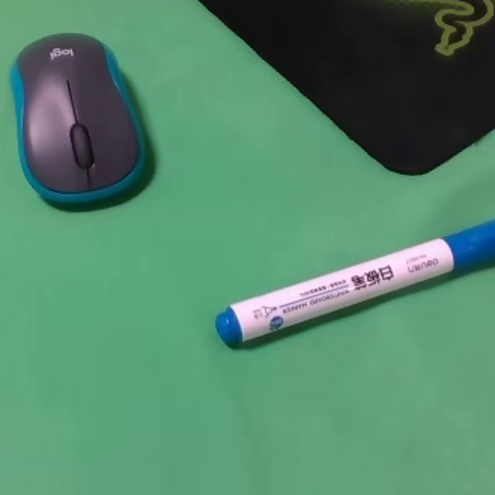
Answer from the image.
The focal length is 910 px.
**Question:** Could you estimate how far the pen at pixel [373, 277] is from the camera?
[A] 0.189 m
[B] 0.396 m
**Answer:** B

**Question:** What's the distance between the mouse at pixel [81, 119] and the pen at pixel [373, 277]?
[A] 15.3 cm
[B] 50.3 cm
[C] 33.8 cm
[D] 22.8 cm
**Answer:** A

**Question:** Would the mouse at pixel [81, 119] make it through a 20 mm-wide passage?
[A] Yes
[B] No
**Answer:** B

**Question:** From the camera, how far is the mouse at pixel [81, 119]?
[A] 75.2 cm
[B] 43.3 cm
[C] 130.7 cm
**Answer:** B

